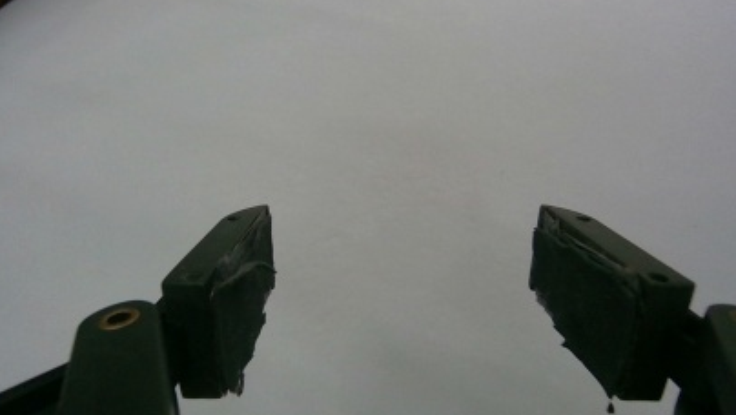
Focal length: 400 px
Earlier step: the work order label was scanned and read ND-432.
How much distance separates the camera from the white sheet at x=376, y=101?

About 9.3 in.

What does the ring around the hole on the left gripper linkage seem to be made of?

It seems to be made of a brass-coloured metal.

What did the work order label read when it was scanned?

The work order label read ND-432.

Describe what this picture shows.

Two dark, worn gripper fingers are held open over a plain, pale surface with nothing between them.

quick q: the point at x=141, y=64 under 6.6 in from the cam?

No.

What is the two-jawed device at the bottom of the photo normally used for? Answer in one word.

Gripping

